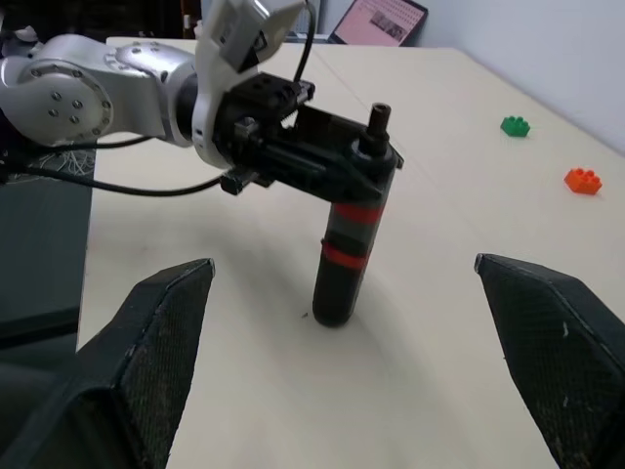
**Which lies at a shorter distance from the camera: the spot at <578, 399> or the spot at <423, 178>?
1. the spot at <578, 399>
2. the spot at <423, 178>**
1.

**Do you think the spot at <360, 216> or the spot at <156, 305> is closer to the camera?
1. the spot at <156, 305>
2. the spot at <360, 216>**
1.

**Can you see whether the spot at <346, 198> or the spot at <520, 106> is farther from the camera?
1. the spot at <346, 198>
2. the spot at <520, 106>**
2.

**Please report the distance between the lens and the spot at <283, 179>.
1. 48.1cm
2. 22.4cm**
2.

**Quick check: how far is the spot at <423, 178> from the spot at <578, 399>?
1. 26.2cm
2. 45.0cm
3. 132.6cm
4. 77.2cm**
2.

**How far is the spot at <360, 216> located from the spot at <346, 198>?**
2.0cm

